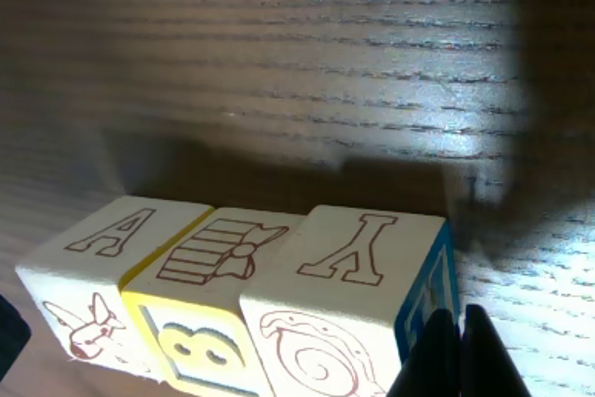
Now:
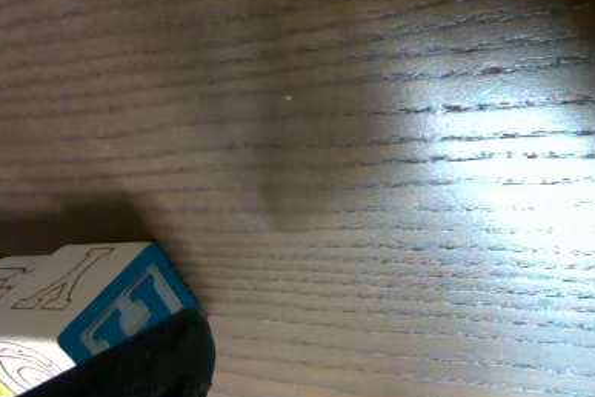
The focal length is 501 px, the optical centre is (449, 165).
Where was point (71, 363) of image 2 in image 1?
[395, 355]
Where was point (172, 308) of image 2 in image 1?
[451, 300]
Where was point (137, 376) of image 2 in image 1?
on the gripper
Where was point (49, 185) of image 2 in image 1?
[334, 132]
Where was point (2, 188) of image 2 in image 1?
[267, 127]
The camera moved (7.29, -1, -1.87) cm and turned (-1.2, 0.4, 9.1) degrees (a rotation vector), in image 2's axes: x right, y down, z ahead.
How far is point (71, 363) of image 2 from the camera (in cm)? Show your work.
Same point in image 1: (395, 355)
Lens distortion: small
With the camera's turn undone = (395, 355) rotated by (1.2, -0.4, -9.1) degrees = (422, 350)
Disparity in x = 422 - 71 = 351 px
Pixels from centre = 422 - 449 = -27 px
Depth = (focal length * move right - pixels from centre * move ahead) / disparity = (501 * 7.29 - (-27) * (-1.87)) / 351 = (3652.29 - 50.49) / 351 = 3601.8 / 351 = 10.3 cm
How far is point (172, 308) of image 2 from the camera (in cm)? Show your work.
Same point in image 1: (451, 300)
Lens distortion: small
With the camera's turn undone = (451, 300) rotated by (1.2, -0.4, -9.1) degrees = (468, 287)
Disparity in x = 468 - 172 = 296 px
Pixels from centre = 468 - 449 = 19 px
Depth = (focal length * move right - pixels from centre * move ahead) / disparity = (501 * 7.29 - 19 * (-1.87)) / 296 = (3652.29 - (-35.53)) / 296 = 3687.82 / 296 = 12.5 cm
